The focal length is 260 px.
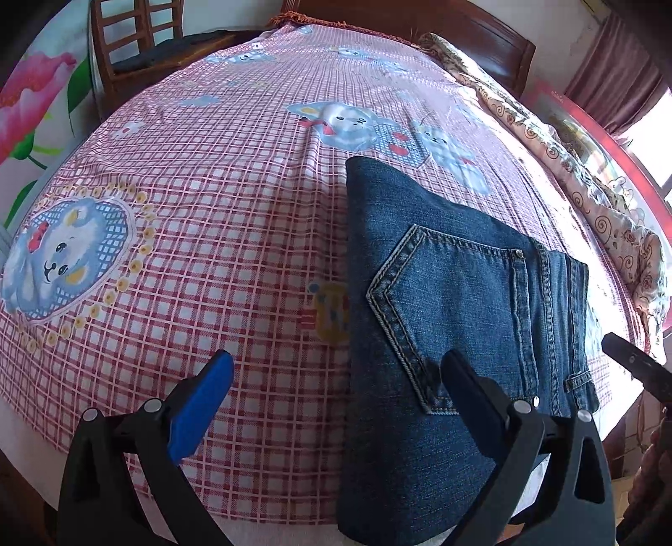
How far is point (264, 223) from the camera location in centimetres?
18.0

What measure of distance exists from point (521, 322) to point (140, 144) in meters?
0.398

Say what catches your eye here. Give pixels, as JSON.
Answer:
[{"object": "wooden chair", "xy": [142, 50]}, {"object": "wooden headboard", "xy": [420, 25]}]

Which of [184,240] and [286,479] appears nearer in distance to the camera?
[286,479]

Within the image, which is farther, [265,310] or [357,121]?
[357,121]

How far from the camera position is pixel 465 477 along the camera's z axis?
0.292 ft

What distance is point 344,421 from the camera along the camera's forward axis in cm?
12.9

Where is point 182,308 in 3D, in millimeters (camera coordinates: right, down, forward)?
(-91, 16, 135)

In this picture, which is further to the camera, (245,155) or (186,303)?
(245,155)

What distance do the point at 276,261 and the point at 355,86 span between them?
17.32 inches

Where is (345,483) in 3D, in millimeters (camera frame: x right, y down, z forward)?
(5, 91, 91)

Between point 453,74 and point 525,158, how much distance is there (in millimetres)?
709

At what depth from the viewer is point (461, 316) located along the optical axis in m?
0.132

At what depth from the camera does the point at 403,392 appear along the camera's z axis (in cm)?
10.1

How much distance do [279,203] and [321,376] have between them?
131 millimetres

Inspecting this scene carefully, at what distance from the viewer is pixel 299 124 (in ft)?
0.863

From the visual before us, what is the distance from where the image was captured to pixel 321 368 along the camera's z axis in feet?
0.461

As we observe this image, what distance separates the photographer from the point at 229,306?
0.472 feet
